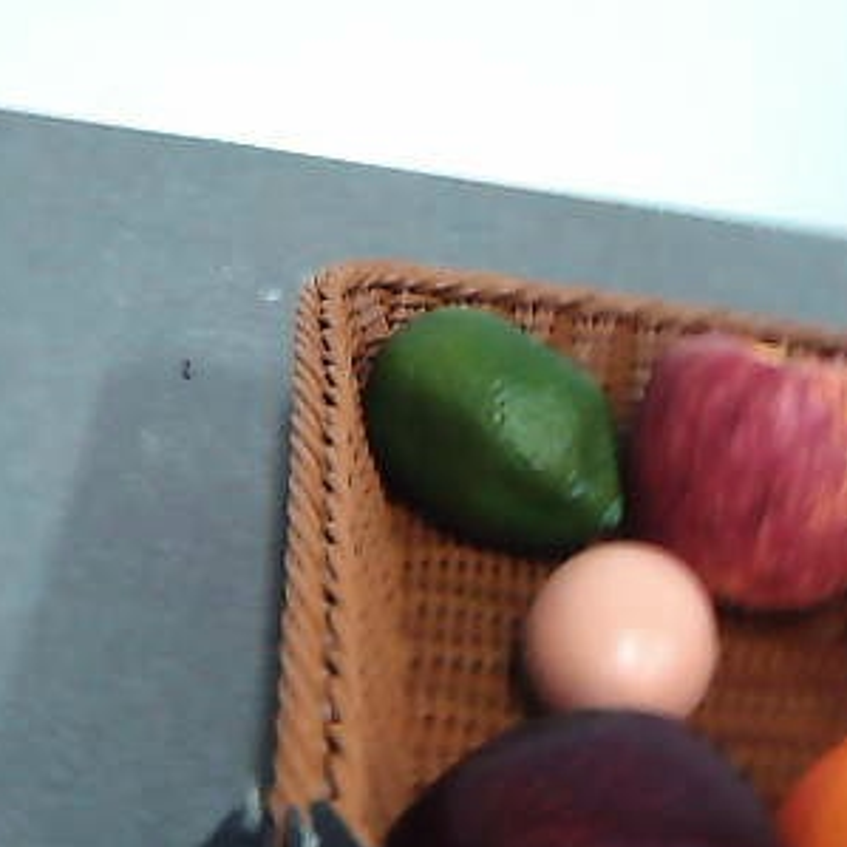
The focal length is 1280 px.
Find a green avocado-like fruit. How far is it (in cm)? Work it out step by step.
Pixel: (491, 431)
Endpoints: (374, 363), (621, 511)
Apparent size = sqrt((621 - 374)^2 + (511 - 363)^2) = 288 px
Physical size: about 8.2 cm
Depth = focal length * physical size / apparent size = 1280 * 8.2 / 288 = 36.4 cm
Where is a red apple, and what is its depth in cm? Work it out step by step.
Pixel: (769, 451)
Endpoints: (740, 606), (787, 352)
Apparent size = sqrt((787 - 740)^2 + (606 - 352)^2) = 258 px
Physical size: about 6.8 cm
Depth = focal length * physical size / apparent size = 1280 * 6.8 / 258 = 33.7 cm
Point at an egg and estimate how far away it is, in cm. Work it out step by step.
Pixel: (624, 635)
Endpoints: (525, 622), (714, 632)
Apparent size = sqrt((714 - 525)^2 + (632 - 622)^2) = 189 px
Physical size: about 4.4 cm
Depth = focal length * physical size / apparent size = 1280 * 4.4 / 189 = 29.8 cm
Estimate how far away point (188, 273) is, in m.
0.543
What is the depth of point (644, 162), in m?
0.711
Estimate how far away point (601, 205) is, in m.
0.717
